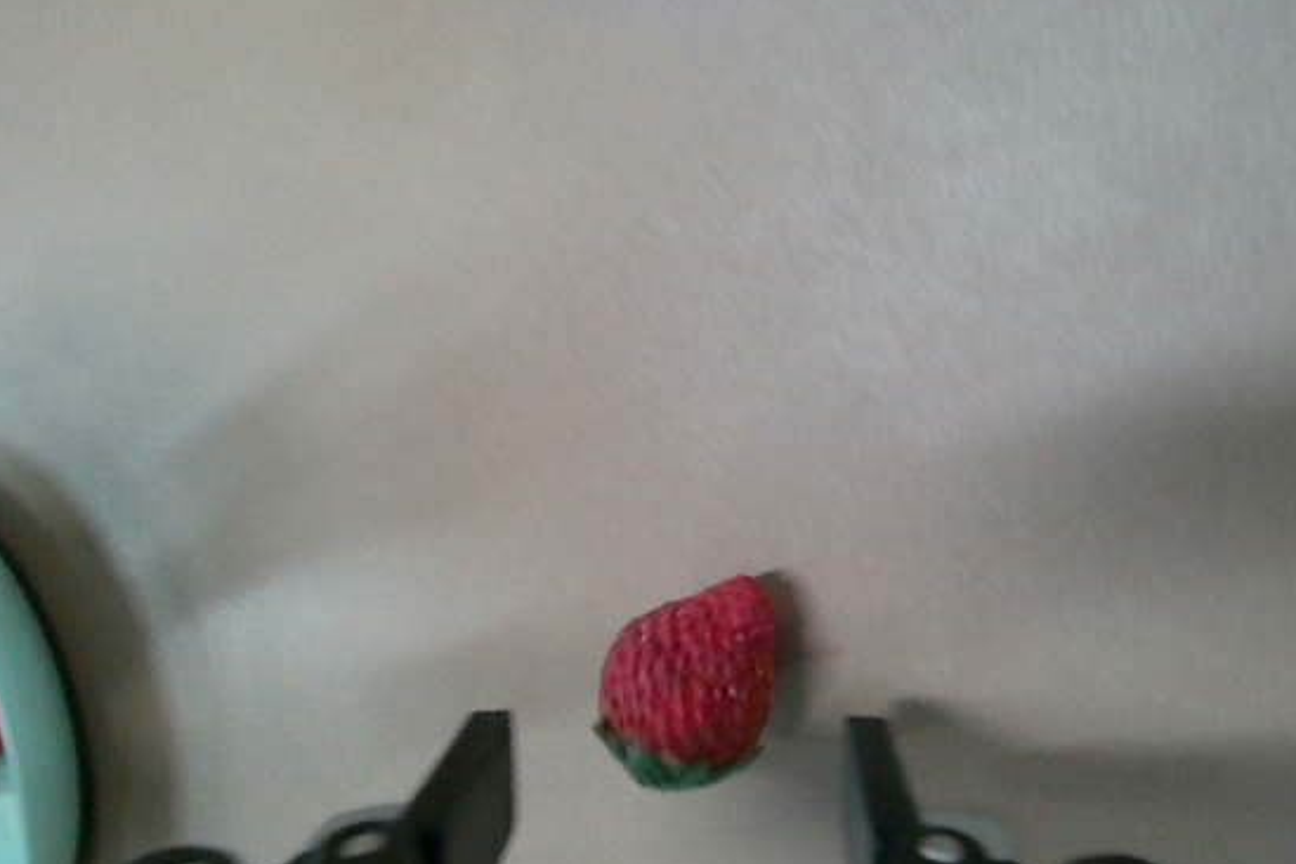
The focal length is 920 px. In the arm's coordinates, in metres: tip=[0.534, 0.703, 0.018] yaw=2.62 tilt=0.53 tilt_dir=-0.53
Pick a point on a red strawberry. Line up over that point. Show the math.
Red strawberry: pixel (685, 673)
Spot straight below the gripper: (682, 761)
Error right in the image ≈ 0.003 m
Error up in the image ≈ 0.018 m
Image right, in the arm's axes = (cos(yaw), sin(yaw)) = (cos(2.62), sin(2.62)) = (-0.867, 0.498)
Image up, in the arm's axes = (-sin(yaw), cos(yaw)) = (-0.498, -0.867)
Move = error right · image right + error up · image up = 0.003 · (-0.867, 0.498) + 0.018 · (-0.498, -0.867) = (-0.012, -0.014) m
New position = tip + move = (0.534, 0.703) + (-0.012, -0.014) = (0.522, 0.689) m
Length of the move = √((-0.012)² + (-0.014)²) = 0.018 m
Lined up already (within 0.02 m)? 0.018 < 0.02, so yes
